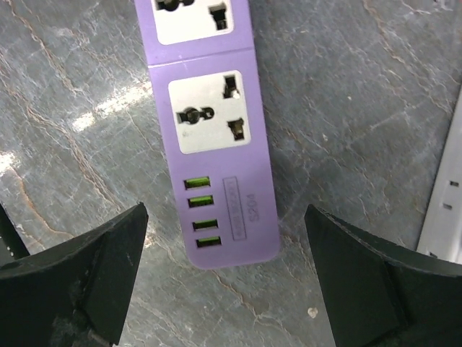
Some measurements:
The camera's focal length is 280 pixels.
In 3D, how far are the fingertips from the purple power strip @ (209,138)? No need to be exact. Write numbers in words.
Four centimetres.
